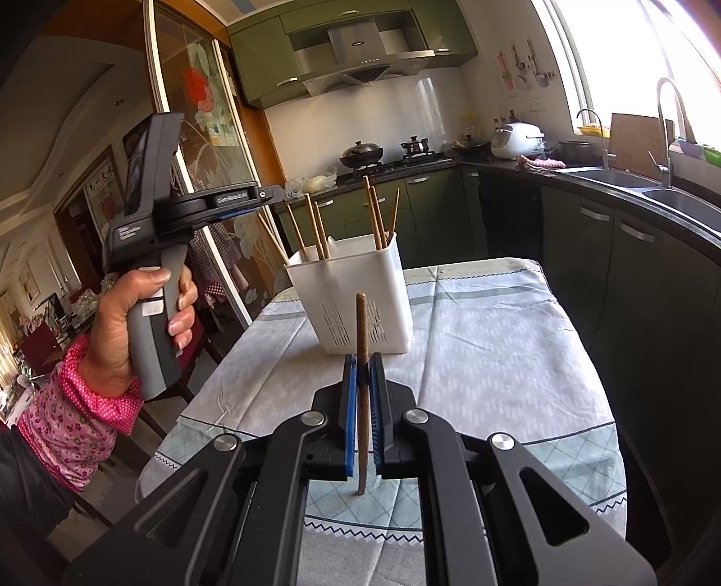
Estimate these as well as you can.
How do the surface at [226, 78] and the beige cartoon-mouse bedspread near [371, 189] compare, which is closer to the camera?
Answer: Not in view.
checking depth order, the table near [496, 343] or the surface at [348, 67] nearer the camera?
Answer: The table near [496, 343].
Figure out whether the surface at [203, 270] or the surface at [455, 194] is nearer the camera.
Answer: The surface at [203, 270].
